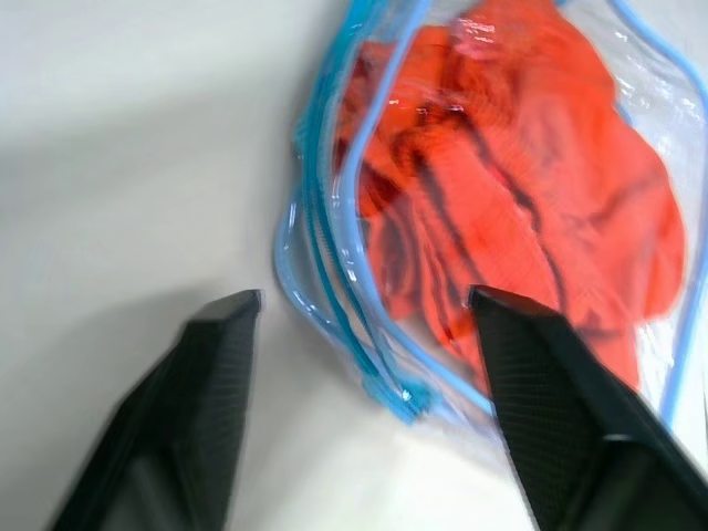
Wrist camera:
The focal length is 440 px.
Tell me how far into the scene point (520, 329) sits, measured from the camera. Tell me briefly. Seen from the camera, point (520, 329) lies at a depth of 7.9 cm.
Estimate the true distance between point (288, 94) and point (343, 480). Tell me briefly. The distance of point (288, 94) from point (343, 480) is about 12.7 cm.
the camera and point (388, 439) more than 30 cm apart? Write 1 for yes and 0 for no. 0
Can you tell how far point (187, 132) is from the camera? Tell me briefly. From the viewpoint of this photo, point (187, 132) is 13.2 cm away.
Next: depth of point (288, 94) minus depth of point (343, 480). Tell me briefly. The camera's distance to point (288, 94) is greater than its distance to point (343, 480) by 2.2 cm.
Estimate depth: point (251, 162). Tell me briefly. The distance from the camera to point (251, 162) is 13.9 cm.
